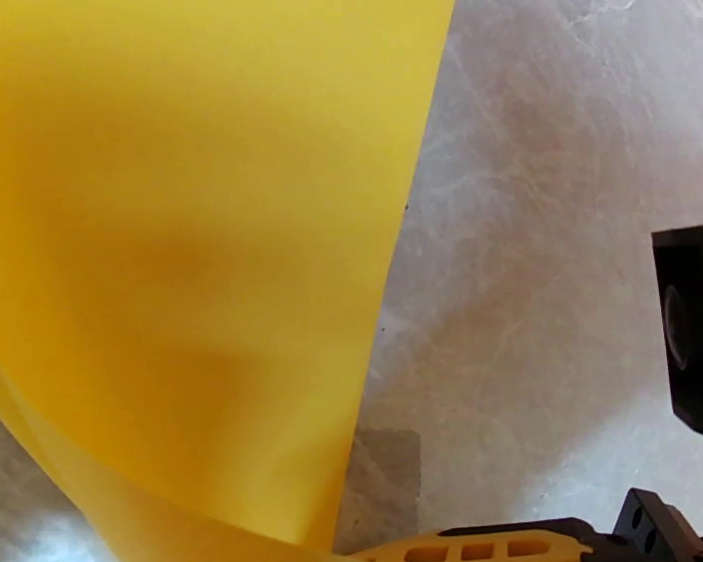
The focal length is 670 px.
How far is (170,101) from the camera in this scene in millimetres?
115

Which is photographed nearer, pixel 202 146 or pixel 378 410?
pixel 202 146

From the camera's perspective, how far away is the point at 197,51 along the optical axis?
0.118 meters

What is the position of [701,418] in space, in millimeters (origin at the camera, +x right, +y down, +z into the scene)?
(67, 27, 114)

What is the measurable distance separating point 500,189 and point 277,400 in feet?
0.301

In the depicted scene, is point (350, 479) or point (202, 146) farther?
point (350, 479)

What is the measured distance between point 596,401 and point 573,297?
4.9 cm

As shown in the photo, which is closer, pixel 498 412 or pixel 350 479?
pixel 350 479

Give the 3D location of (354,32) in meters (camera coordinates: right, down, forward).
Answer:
(0.000, -0.056, 0.144)

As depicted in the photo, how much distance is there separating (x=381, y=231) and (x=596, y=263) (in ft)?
0.368

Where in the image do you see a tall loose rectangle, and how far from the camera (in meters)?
(196, 124), 0.120 meters

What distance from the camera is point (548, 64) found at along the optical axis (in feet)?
0.660

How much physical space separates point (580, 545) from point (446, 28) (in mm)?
133

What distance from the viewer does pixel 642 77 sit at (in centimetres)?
25.6

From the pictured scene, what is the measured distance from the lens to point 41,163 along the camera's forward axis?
0.099 metres

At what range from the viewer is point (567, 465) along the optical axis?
0.230 metres

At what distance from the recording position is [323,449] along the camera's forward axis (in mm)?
146

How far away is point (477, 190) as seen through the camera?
0.589ft
